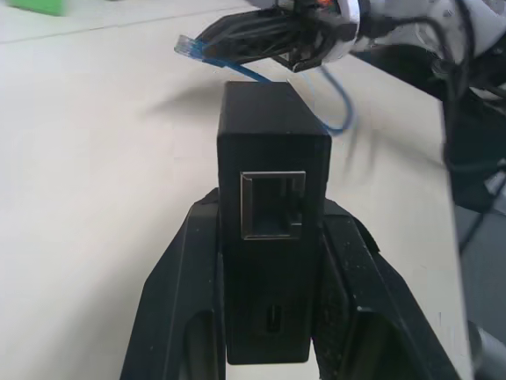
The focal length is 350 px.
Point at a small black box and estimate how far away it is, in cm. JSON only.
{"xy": [273, 181], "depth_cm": 6.6}
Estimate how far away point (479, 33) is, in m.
0.272
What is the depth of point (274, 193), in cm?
6.7
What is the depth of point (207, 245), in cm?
6.9
